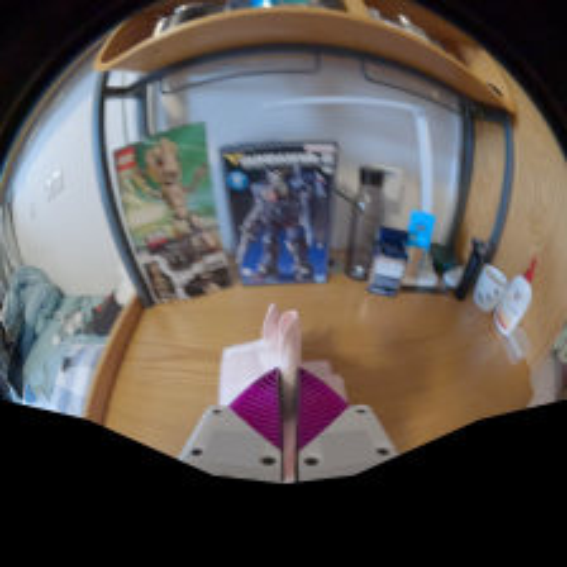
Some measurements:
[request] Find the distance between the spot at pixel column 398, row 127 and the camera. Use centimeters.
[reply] 40.4 cm.
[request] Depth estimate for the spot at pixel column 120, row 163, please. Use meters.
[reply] 0.275 m.
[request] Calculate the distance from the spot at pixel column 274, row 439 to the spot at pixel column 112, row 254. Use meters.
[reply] 0.835 m.
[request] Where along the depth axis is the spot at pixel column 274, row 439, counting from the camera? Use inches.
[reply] 2.9 in.
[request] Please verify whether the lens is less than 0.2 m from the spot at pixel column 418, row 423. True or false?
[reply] False.
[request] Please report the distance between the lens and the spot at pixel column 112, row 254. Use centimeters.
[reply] 61.4 cm.
